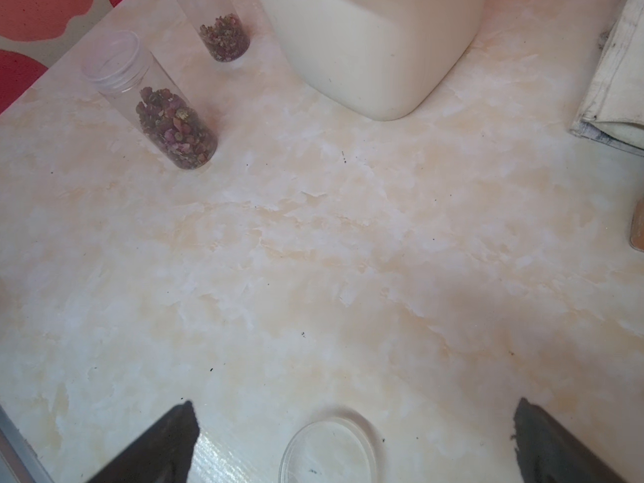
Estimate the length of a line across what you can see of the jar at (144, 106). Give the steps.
Actual size ≈ 5.2 cm
Edges: (129, 121), (173, 81)
Size in the image = √((173 - 129)² + (121 - 81)²) = 59 px
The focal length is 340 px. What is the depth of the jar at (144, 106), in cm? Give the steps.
Depth = focal length · actual size / size in the image = 340 · 5.2 / 59 = 30.0 cm
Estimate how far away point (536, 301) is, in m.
0.253
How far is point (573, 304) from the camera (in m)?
0.248
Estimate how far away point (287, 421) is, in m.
0.253
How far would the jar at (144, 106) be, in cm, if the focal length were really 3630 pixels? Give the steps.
Depth = focal length · actual size / size in the image = 3630 · 5.2 / 59 = 319.9 cm
